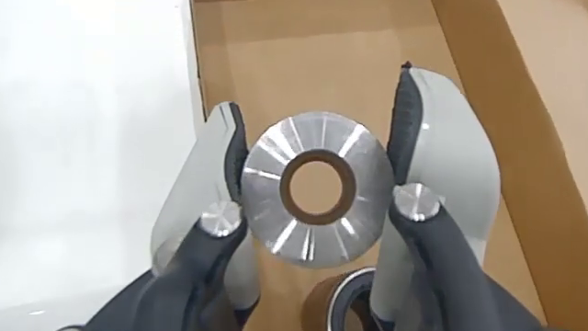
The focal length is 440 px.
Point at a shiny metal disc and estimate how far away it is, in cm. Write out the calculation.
Pixel: (339, 235)
Opposite edges: (300, 265), (331, 113)
Apparent span = √((331 − 300)² + (265 − 113)²) = 155 px
Actual span ≈ 3.9 cm
Distance from the camera = focal length × actual span / apparent span = 440 × 3.9 / 155 = 11.1 cm
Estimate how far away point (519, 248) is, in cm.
30.7
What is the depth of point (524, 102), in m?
0.298
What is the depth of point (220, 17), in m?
0.338
